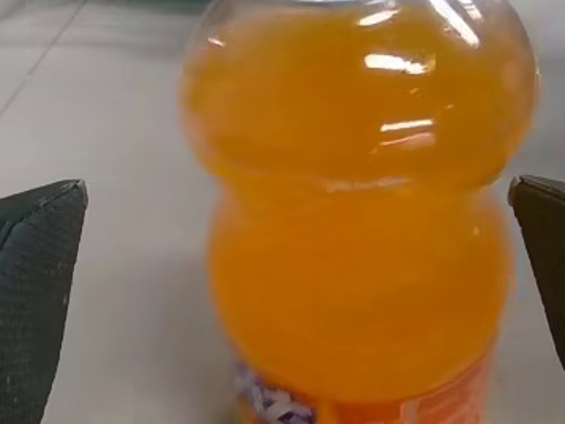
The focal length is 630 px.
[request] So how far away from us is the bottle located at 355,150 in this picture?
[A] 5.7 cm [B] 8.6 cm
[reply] [B] 8.6 cm
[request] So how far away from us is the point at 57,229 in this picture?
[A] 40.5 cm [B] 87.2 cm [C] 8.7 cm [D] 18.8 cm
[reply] [C] 8.7 cm
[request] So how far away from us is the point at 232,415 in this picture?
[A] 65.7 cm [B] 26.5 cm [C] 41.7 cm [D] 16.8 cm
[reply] [D] 16.8 cm
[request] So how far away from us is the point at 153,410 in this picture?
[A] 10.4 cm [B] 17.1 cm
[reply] [B] 17.1 cm
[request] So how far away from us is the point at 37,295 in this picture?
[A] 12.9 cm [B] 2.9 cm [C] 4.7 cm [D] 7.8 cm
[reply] [D] 7.8 cm
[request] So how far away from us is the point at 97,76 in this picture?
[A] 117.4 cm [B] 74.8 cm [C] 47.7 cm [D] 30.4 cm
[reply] [D] 30.4 cm
